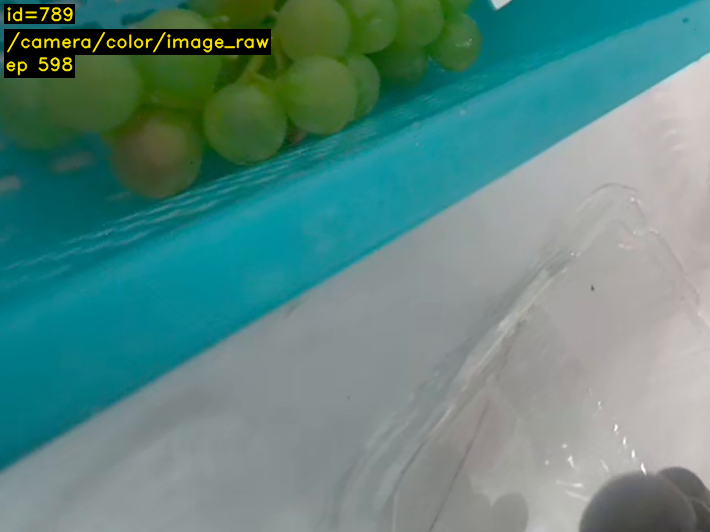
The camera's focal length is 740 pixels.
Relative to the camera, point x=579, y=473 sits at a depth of 9.9 inches.
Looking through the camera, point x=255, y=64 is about 7.7 inches away.
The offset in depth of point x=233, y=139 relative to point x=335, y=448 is -1.2 inches.
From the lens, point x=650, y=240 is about 11.7 inches away.
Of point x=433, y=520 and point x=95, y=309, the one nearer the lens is point x=95, y=309.
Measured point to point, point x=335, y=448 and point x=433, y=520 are 1.4 inches apart.
